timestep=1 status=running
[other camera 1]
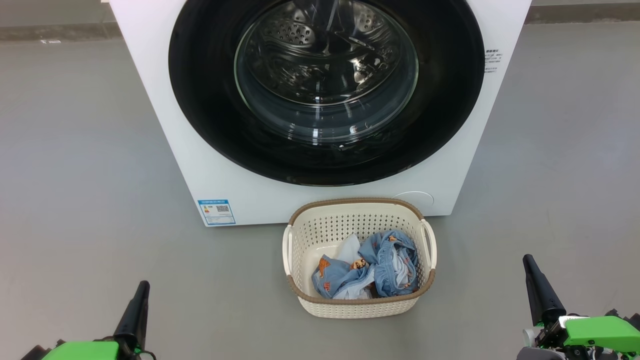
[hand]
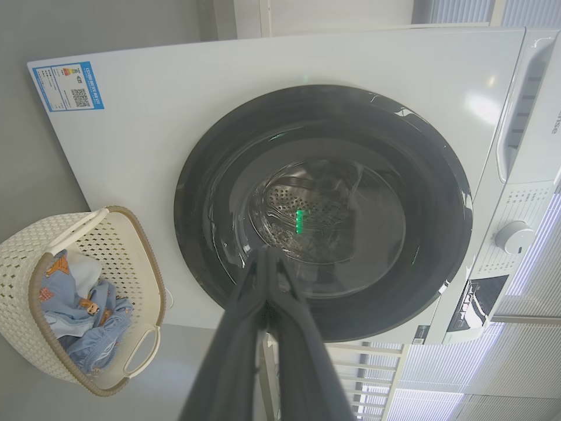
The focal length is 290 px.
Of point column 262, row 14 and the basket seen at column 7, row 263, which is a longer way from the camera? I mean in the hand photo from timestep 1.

point column 262, row 14

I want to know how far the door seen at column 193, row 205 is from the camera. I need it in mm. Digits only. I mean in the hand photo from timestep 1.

464

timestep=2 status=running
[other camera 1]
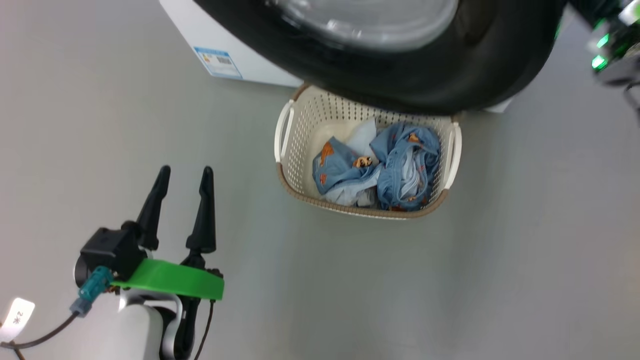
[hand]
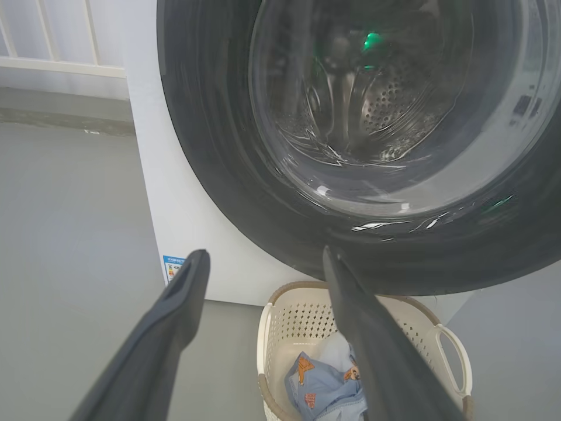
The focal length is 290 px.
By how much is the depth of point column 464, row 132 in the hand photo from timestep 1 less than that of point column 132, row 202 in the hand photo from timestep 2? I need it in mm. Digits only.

454

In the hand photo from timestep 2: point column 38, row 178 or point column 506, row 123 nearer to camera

point column 506, row 123

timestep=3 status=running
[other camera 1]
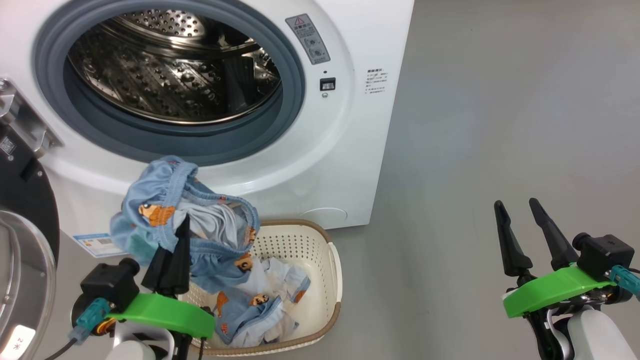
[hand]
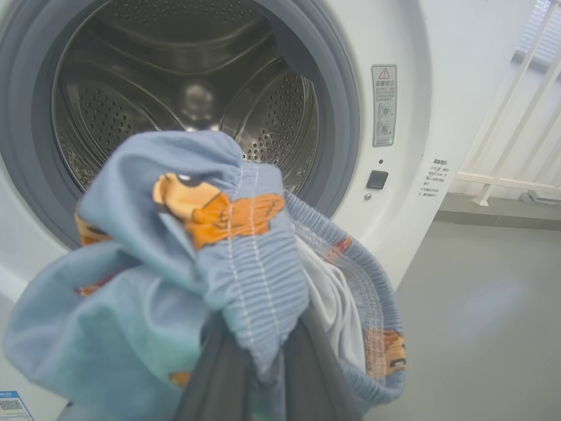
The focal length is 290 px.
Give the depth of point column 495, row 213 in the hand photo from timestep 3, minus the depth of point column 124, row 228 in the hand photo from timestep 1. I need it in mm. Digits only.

851

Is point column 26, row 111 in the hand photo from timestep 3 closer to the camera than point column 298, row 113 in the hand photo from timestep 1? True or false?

true

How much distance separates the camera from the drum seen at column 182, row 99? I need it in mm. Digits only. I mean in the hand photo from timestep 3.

517

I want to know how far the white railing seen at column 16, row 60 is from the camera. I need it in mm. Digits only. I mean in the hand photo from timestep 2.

1031

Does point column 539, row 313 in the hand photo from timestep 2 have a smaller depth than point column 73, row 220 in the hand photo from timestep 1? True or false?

false

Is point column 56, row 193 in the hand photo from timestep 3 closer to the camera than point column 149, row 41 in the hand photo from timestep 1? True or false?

true

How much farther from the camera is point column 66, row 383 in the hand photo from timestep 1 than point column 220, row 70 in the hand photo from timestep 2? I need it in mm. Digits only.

199

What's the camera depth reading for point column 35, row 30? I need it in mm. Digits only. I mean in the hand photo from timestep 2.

968

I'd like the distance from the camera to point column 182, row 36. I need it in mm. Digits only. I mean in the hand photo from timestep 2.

277

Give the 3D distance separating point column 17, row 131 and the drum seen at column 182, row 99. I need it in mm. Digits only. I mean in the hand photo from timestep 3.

342

